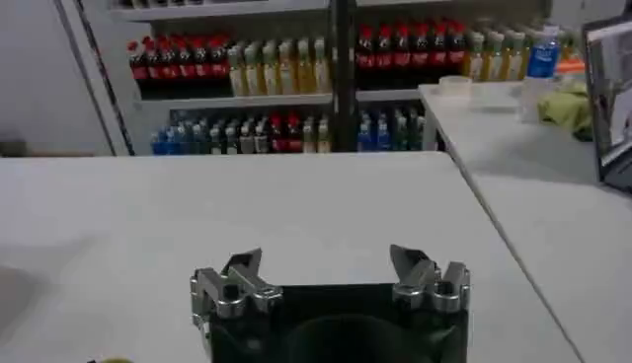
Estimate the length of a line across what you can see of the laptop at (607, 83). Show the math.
Actual span ≈ 26.4 cm
Edge pixels: (607, 20), (607, 183)
Span in the image = 183 - 20 = 163 px
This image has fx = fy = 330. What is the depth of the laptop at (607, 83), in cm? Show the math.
Depth = focal length × actual span / span in the image = 330 × 26.4 / 163 = 53.4 cm
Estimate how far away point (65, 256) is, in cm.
44.5
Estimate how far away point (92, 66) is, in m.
1.965
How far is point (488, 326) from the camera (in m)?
0.321
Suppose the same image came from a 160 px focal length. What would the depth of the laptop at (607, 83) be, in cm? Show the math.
Depth = focal length × actual span / span in the image = 160 × 26.4 / 163 = 25.9 cm
